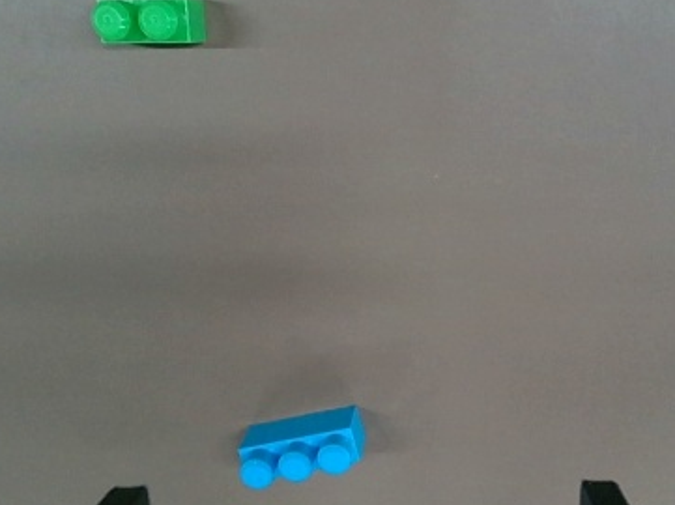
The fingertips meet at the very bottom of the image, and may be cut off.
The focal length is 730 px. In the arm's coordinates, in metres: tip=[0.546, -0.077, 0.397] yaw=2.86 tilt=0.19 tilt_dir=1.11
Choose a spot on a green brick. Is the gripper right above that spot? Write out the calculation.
Green brick: at (124, 19)
Going straight down, the gripper lands at: (418, 161)
Gap right in the picture ≈ -0.194 m
Gap up in the picture ≈ 0.109 m
Picture right, in the arm's axes = (cos(yaw), sin(yaw)) = (cos(2.86), sin(2.86)) = (-0.961, 0.278)
Picture up, in the arm's axes = (-sin(yaw), cos(yaw)) = (-0.278, -0.961)
Move = gap right × picture right + gap up × picture up = -0.194 × (-0.961, 0.278) + 0.109 × (-0.278, -0.961) = (0.156, -0.159) m
New position = tip + move = (0.546, -0.077) + (0.156, -0.159) = (0.702, -0.236) m
Length of the move = √(0.156² + (-0.159)²) = 0.223 m
Lined up (within 0.02 m)? 0.223 ≥ 0.02, so no
